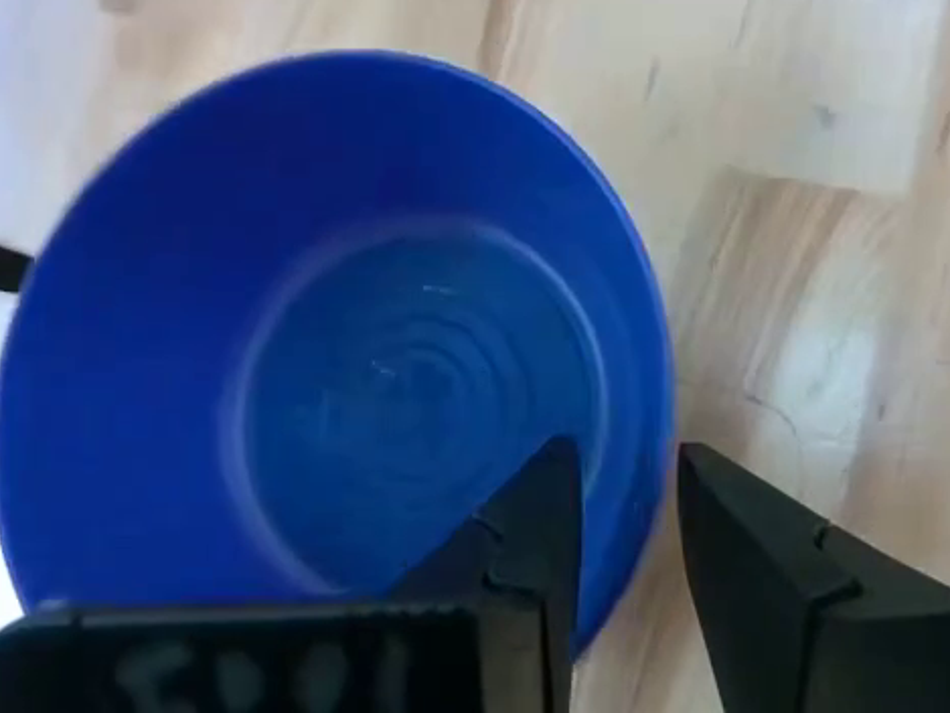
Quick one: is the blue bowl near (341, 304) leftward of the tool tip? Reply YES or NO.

YES

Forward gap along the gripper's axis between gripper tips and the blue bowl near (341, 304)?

approx. 2.0 inches

